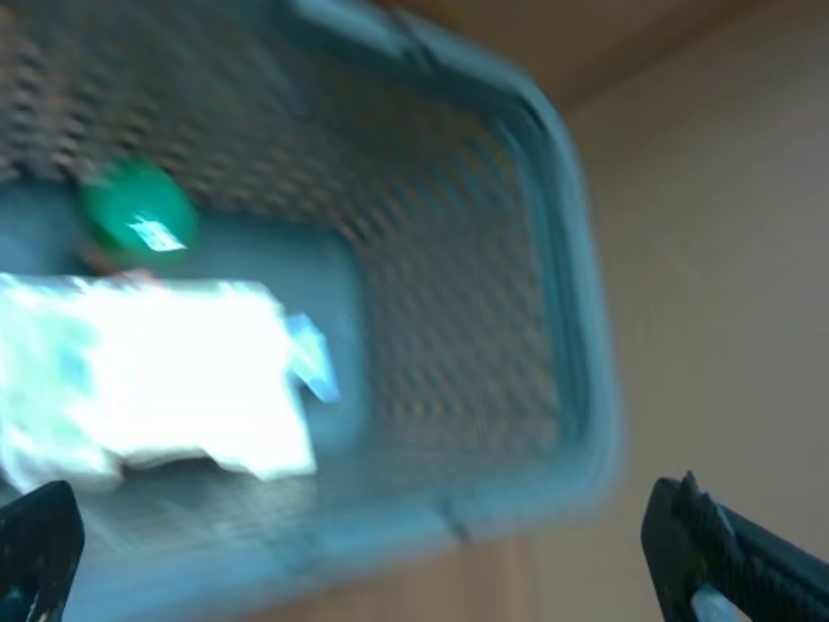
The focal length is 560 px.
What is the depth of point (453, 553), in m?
0.648
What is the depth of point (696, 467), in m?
0.589
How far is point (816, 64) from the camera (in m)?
0.529
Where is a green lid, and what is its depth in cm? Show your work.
Position in the image: (140, 213)
Edges: (139, 161), (139, 258)
Size in pixels = 258 - 161 = 97 px
Real size ≈ 7.1 cm
Distance from the camera = focal length · real size / size in pixels = 560 · 7.1 / 97 = 41.0 cm
